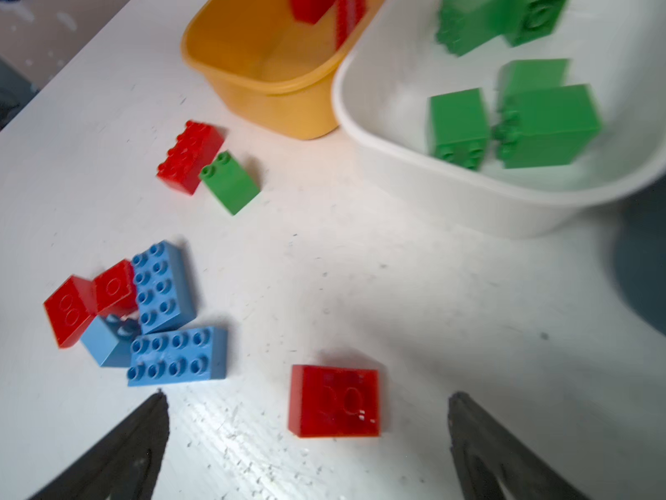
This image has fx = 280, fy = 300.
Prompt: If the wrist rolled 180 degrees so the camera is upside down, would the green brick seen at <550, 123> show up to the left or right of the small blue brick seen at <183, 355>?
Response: left

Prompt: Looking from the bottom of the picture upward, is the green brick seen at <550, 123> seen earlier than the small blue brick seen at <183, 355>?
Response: no

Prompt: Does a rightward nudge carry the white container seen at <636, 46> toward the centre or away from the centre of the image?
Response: away from the centre

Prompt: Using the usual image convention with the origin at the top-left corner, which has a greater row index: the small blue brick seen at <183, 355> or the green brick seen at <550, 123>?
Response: the small blue brick

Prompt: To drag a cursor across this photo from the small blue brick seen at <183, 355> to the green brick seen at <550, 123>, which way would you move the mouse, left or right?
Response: right

